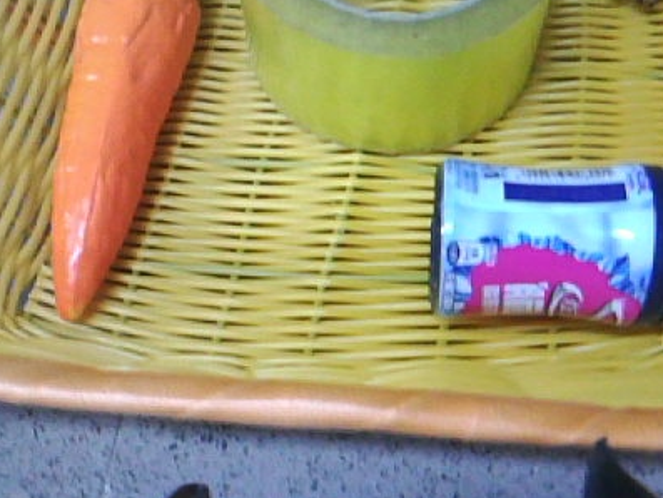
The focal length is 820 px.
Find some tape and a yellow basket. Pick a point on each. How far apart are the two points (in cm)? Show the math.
Tape: pixel (393, 82), depth: about 26.4 cm
Yellow basket: pixel (266, 298), depth: about 27.5 cm
Gap across the image: about 8.1 cm
Depth gap = 27.5 - 26.4 = 1.1 cm
Straight-line distance = sqrt(gap across the image^2 + depth gap^2) = sqrt(8.1^2 + 1.1^2) = 8.2 cm
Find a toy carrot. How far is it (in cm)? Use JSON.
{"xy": [136, 32], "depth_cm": 28.2}
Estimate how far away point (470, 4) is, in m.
0.263
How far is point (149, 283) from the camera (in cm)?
27.6
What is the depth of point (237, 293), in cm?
27.8
